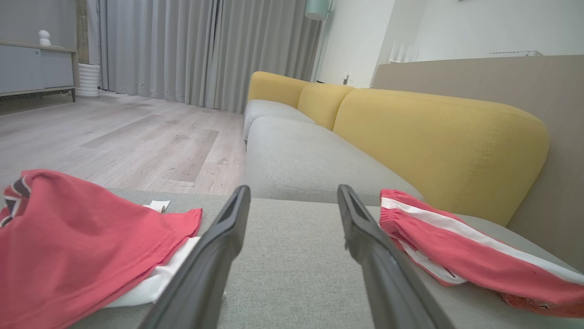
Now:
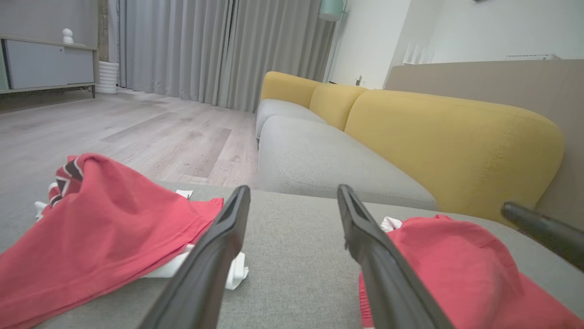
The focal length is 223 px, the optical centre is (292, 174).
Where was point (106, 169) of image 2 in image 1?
[59, 187]
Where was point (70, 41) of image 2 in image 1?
[47, 43]
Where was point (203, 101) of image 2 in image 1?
[189, 103]
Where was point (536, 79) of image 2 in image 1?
[520, 76]
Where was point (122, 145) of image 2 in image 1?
[103, 151]
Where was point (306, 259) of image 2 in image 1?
[291, 274]
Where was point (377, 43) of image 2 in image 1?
[363, 42]
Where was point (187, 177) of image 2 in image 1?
[172, 183]
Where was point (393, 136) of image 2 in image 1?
[381, 135]
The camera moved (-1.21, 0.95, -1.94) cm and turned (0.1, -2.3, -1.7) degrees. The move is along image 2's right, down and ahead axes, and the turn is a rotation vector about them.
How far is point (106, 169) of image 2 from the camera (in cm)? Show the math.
In image 1: (59, 187)
Lens distortion: too large to triangulate
Depth by eye: about 19.5 cm
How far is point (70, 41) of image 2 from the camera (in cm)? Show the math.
In image 1: (47, 43)
Lens distortion: too large to triangulate
Depth by eye: about 201.2 cm
